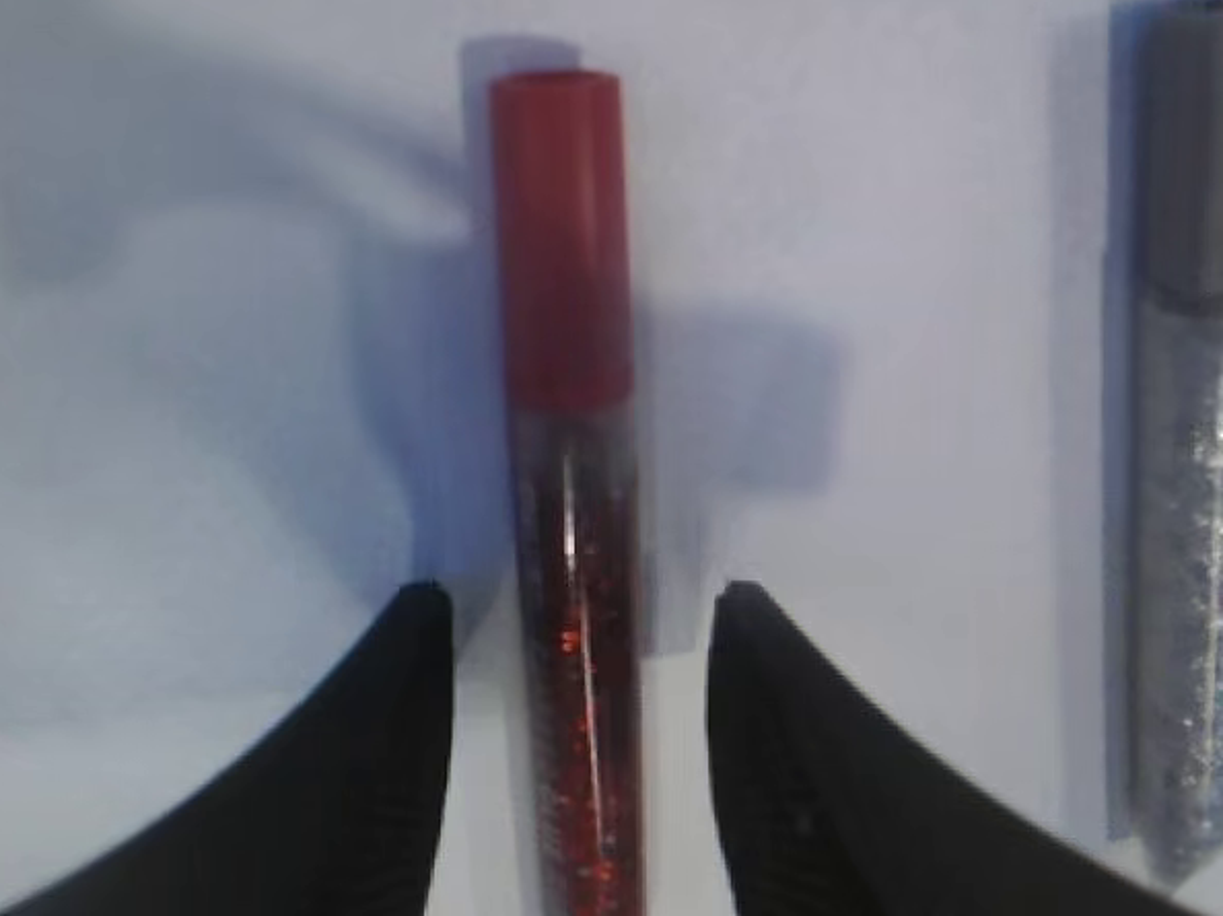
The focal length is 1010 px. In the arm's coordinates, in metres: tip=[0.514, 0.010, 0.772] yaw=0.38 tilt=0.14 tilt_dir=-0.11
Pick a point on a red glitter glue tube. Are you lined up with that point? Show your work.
Red glitter glue tube: at (565, 340)
Spot straight below the gripper: (583, 655)
Gap right in the image ≈ -0.003 m
Gap up in the image ≈ 0.042 m
Image right, in the arm's axes = (cos(yaw), sin(yaw)) = (cos(0.38), sin(0.38)) = (0.929, 0.371)
Image up, in the arm's axes = (-sin(yaw), cos(yaw)) = (-0.371, 0.929)
Move = gap right × image right + gap up × image up = -0.003 × (0.929, 0.371) + 0.042 × (-0.371, 0.929) = (-0.018, 0.038) m
Target = tip + move = (0.514, 0.010) + (-0.018, 0.038) = (0.496, 0.048) m
Distance to move = √((-0.018)² + 0.038²) = 0.042 m
Lined up (within 0.02 m)? 0.042 ≥ 0.02, so no
